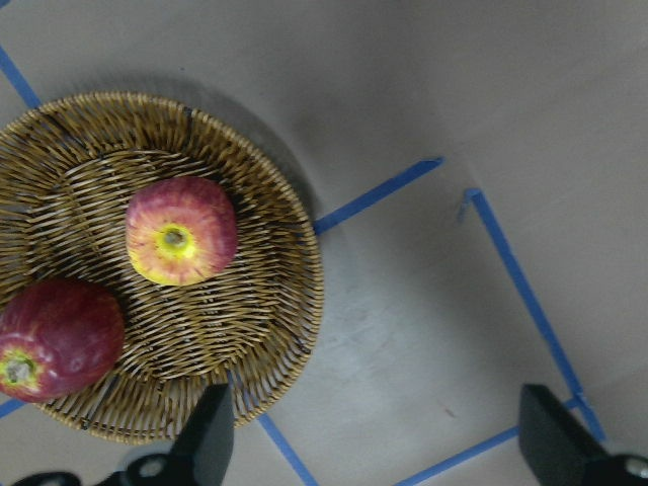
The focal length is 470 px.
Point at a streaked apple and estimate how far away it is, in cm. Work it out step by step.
Position in the image: (180, 220)
Edge pixels: (127, 235), (236, 226)
Apparent span = sqrt((236 - 127)^2 + (235 - 226)^2) = 109 px
Actual span: about 6.4 cm
Depth = focal length * actual span / apparent span = 470 * 6.4 / 109 = 27.6 cm
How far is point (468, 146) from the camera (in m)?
0.339
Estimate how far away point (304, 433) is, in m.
0.408
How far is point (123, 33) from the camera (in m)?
0.312
